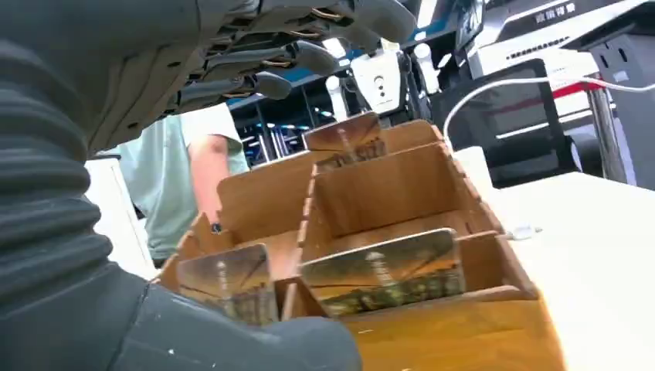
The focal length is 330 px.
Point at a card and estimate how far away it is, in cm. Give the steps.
Position in the image: (398, 272)
Endpoints: (312, 291), (458, 259)
Size in pixels = √((458 − 312)² + (291 − 259)²) = 149 px
Actual size ≈ 5.3 cm
Depth = focal length × actual size / size in pixels = 330 × 5.3 / 149 = 11.7 cm
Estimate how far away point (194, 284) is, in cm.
17.7
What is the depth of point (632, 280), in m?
0.215
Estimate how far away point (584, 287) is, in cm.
22.3
